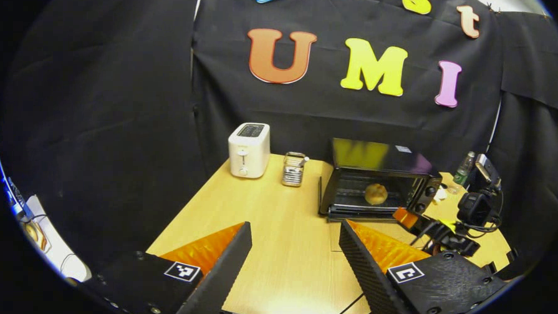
From this vantage point, how far off is the pale wooden table at pixel [277, 236]? Answer in a sentence.
Along the camera's viewing axis, the pale wooden table at pixel [277, 236] is 45.8 cm out.

In three-dimensional space, how far apart are the pale wooden table at pixel [277, 236] and the spot at pixel [335, 17]? Answer in a sentence.
The Euclidean distance from the pale wooden table at pixel [277, 236] to the spot at pixel [335, 17] measures 96.6 cm.

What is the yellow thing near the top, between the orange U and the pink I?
It is a yellow letter M.

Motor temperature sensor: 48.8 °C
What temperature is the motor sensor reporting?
48.8 °C

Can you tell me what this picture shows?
A gripper with orange-and-black fingers reaches over a light wooden table holding a few kitchen appliances, with black cloth and colourful letters behind it.

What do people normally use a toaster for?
It is used for browning slices of bread with heat.

How far into the scene is the spot at pixel [169, 44], counting from the camera? Answer in a sentence.
By my estimate, the spot at pixel [169, 44] is 57.7 cm from the camera.

